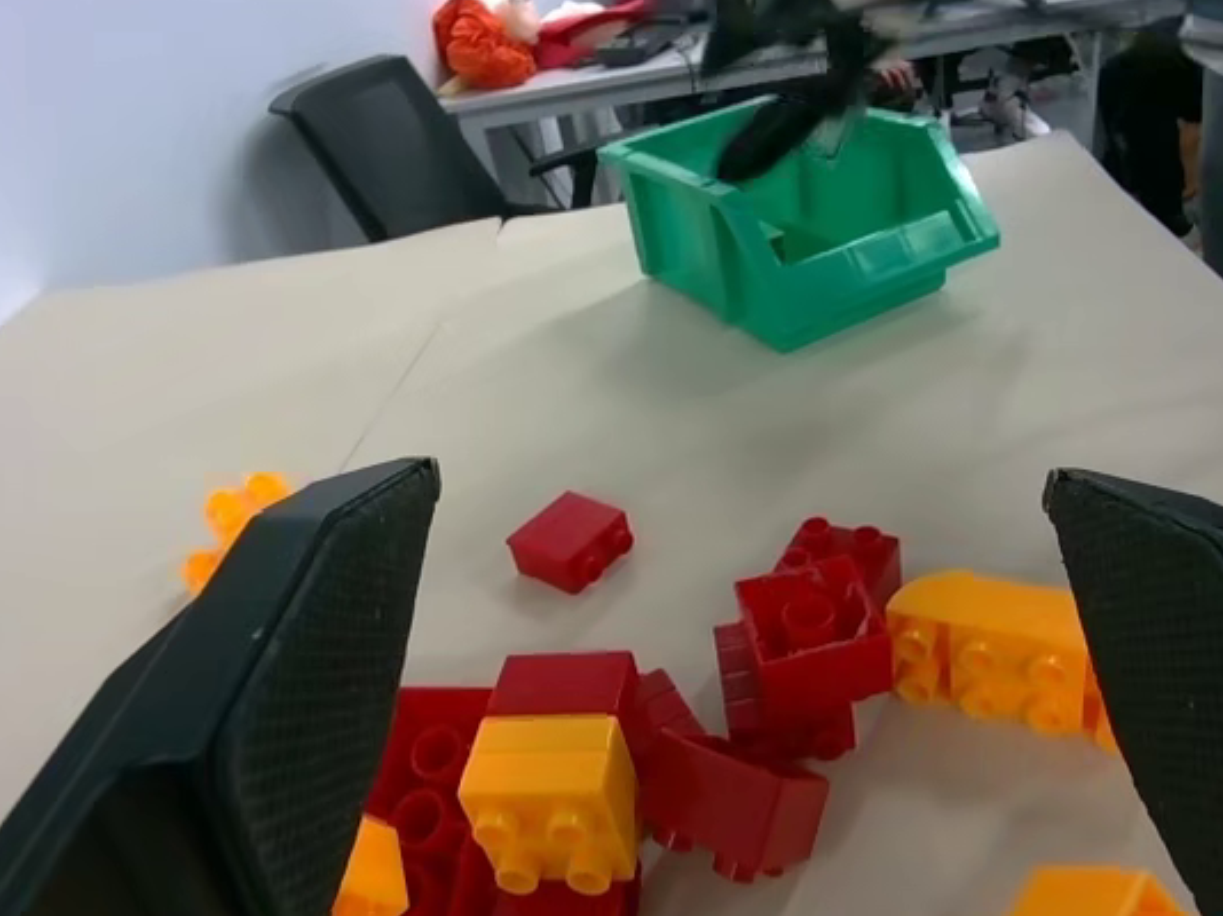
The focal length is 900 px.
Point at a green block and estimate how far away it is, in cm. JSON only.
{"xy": [880, 250], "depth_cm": 42.9}
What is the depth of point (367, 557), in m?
0.079
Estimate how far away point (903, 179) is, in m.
0.489
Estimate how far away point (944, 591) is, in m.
0.239
